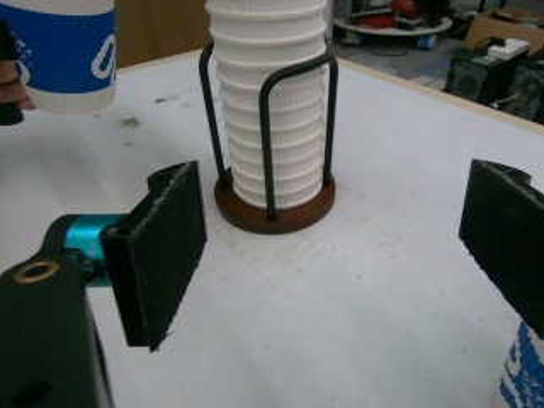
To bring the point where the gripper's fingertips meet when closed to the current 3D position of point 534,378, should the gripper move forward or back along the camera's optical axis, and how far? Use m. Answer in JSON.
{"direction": "forward", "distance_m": 0.028}

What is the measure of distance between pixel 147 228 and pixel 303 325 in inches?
6.88

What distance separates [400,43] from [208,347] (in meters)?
3.107

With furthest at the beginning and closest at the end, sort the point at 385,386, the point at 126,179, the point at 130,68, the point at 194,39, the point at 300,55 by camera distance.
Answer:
the point at 194,39 > the point at 130,68 > the point at 126,179 > the point at 300,55 > the point at 385,386

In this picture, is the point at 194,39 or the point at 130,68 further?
the point at 194,39

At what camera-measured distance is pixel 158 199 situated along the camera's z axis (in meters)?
0.085

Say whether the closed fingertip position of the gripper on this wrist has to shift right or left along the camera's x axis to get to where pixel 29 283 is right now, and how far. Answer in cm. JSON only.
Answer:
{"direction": "left", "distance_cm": 6.0}

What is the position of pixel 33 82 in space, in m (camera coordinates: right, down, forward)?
(-0.157, -0.080, 0.257)

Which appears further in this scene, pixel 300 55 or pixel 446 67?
pixel 446 67

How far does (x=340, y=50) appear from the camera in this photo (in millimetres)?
2717

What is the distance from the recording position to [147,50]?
198.1 centimetres

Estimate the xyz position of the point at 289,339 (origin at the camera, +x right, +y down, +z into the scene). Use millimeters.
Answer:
(11, 82, 224)

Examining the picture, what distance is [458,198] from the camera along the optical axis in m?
0.317

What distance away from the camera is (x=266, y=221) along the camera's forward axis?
292mm

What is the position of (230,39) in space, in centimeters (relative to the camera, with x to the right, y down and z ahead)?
(-2.5, -9.9, 22.6)

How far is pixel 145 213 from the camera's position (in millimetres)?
80

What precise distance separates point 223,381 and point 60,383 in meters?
0.177

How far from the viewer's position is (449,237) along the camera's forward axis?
0.919 ft

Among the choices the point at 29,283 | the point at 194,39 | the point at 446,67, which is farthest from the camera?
the point at 446,67

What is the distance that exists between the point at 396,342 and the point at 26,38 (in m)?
0.292

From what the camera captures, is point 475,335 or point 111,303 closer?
point 475,335

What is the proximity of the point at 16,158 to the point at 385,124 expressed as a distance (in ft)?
1.332

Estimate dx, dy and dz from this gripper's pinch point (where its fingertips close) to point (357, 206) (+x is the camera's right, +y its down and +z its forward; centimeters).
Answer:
(5.6, -0.4, 20.5)

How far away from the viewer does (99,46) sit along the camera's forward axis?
252 millimetres

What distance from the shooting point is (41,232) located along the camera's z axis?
31.6cm

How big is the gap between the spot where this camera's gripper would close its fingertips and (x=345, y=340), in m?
0.135

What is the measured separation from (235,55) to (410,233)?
0.185 meters
